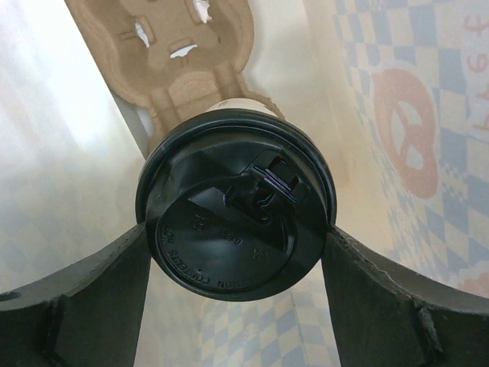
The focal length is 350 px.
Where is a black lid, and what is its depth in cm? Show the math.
Pixel: (236, 195)
Endpoints: (199, 293), (269, 116)
Size in pixels = √((269 - 199)² + (293 - 116)²) = 190 px
Actual size ≈ 8.1 cm
Distance = focal length · actual size / size in pixels = 350 · 8.1 / 190 = 14.9 cm
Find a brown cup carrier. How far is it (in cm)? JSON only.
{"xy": [172, 84], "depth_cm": 23.9}
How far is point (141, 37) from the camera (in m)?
0.23
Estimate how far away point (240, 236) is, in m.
0.14
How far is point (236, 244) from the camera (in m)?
0.14
